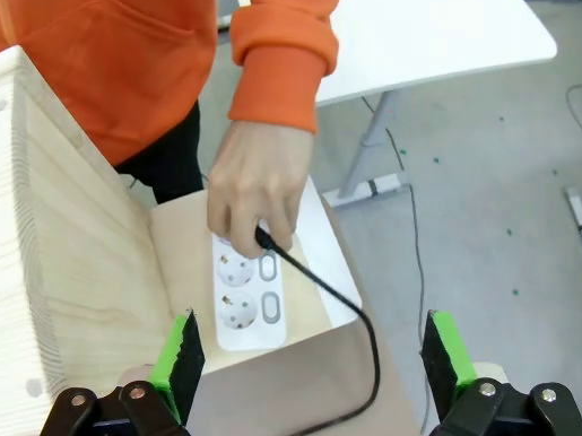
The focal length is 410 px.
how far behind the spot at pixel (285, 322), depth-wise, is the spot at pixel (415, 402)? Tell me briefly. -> Around 0.86 metres, I think.
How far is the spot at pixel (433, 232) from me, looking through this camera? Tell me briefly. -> 1.46 metres, roughly.
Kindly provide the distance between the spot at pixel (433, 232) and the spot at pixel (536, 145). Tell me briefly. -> Just about 0.72 metres.
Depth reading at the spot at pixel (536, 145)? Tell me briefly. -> I'd say 1.61 metres.
